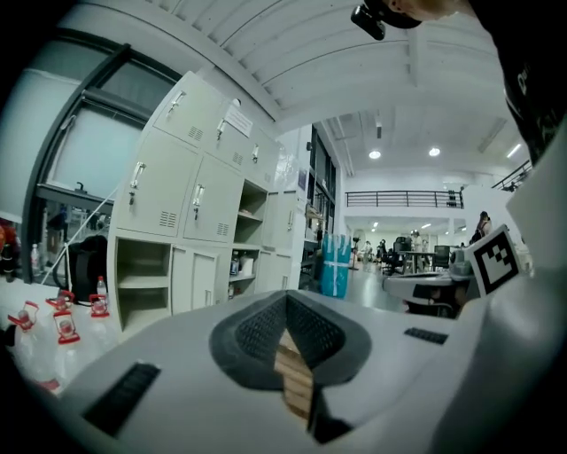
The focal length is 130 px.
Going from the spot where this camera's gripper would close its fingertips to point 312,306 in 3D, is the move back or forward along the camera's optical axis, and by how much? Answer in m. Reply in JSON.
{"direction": "back", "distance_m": 0.029}

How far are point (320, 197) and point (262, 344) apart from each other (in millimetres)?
4486

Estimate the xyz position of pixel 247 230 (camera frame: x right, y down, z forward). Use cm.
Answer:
(-31.6, 4.6, 113.7)

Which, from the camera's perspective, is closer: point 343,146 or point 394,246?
point 394,246

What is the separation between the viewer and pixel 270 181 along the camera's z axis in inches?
40.62

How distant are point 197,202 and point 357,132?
5872mm

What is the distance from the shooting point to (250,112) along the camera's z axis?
4.295 ft

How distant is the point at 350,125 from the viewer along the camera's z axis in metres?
3.86

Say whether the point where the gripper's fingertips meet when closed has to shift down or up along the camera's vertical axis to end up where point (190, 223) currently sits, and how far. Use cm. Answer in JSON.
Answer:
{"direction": "up", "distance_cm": 6.6}

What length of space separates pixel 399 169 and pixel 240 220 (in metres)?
7.71

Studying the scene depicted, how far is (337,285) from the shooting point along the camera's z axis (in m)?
1.70

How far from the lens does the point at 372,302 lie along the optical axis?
1404 mm

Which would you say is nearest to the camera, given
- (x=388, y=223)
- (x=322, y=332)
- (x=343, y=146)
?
(x=322, y=332)

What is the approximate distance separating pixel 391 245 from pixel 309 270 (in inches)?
210.77

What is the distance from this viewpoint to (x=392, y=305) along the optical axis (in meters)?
1.24

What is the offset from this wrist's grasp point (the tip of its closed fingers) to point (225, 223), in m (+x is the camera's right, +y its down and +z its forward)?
(-0.340, -0.069, 0.611)

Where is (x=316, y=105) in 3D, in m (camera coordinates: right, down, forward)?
(0.414, -1.514, 1.320)

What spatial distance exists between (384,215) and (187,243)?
7.04 metres

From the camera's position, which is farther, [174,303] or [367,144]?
[367,144]

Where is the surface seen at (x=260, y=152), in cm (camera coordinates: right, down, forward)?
(-17.3, -54.9, 92.2)

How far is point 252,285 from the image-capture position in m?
1.00

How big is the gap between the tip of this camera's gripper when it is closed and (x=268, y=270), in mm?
861

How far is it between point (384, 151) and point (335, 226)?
13.396ft

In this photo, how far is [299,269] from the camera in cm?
134.5

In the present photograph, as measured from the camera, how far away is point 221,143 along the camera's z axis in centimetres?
65.9

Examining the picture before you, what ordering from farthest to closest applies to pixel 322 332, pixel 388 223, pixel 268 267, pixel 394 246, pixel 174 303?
pixel 388 223, pixel 394 246, pixel 268 267, pixel 174 303, pixel 322 332

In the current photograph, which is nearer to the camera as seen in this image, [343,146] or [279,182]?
[279,182]
